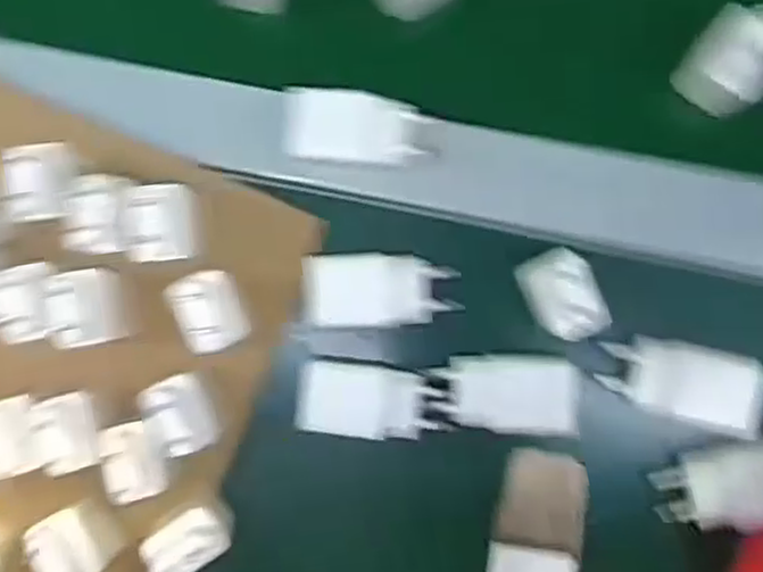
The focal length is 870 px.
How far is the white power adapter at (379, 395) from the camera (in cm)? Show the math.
Edges: (297, 392), (446, 408)
Physical size ≈ 8.3 cm
Size in the image = √((446 - 297)² + (408 - 392)²) = 150 px
Distance = focal length · physical size / size in the image = 870 · 8.3 / 150 = 48.1 cm
